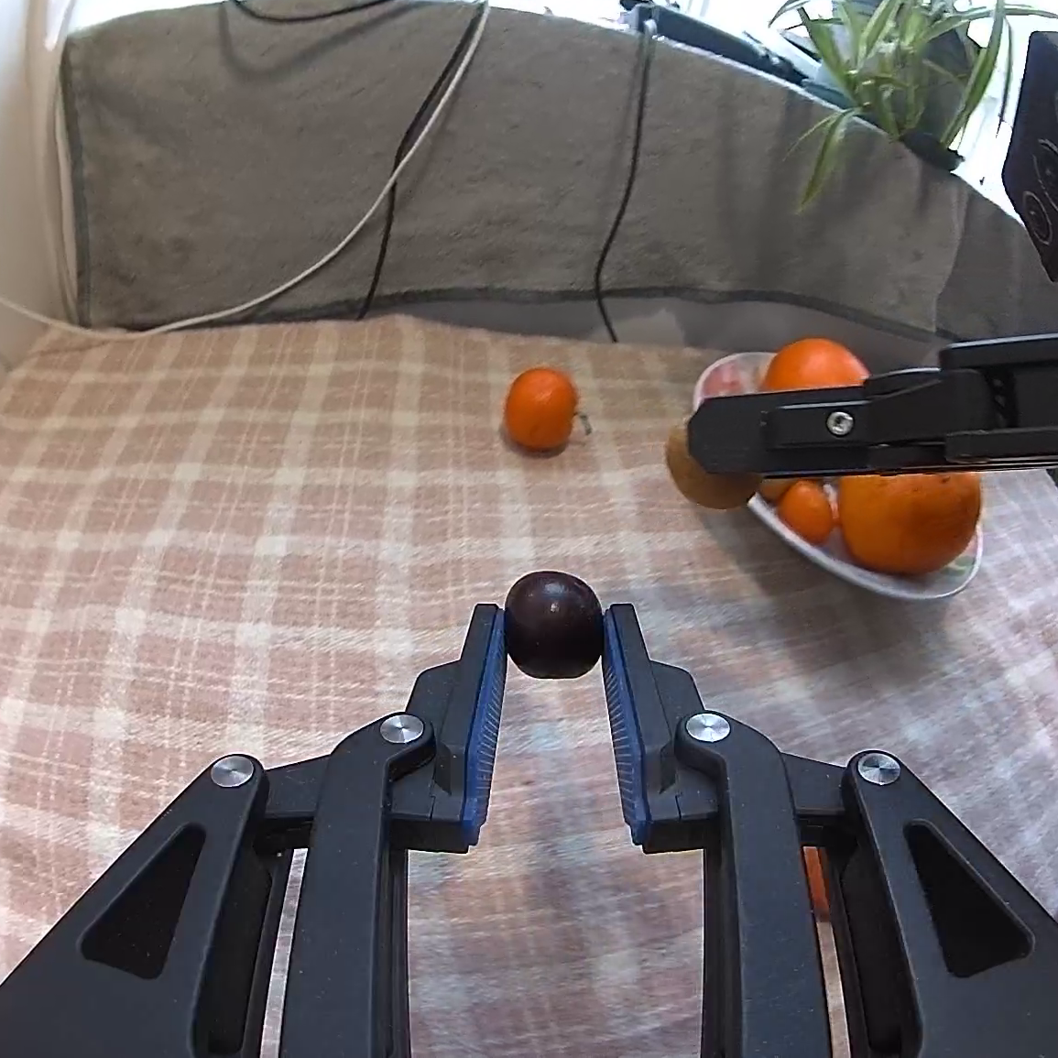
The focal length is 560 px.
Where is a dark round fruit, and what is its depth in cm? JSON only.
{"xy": [552, 613], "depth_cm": 11.4}
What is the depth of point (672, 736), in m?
0.079
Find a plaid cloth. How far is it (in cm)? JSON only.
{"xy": [180, 551], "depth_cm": 18.0}
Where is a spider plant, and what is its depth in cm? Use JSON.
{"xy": [903, 55], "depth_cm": 18.2}
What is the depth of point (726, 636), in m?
0.208
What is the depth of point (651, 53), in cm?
24.9
